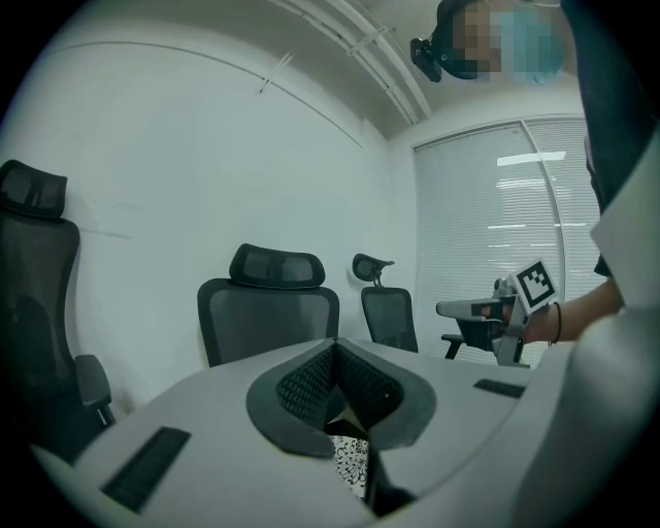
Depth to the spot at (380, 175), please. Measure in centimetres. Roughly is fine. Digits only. 127
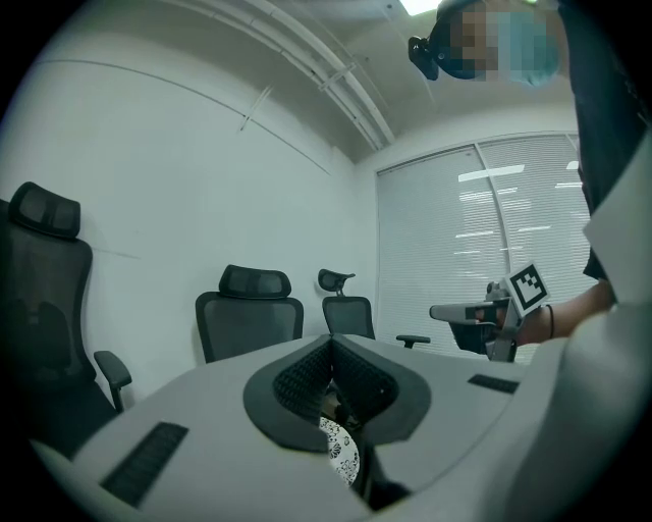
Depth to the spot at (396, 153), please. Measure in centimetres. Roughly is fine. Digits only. 141
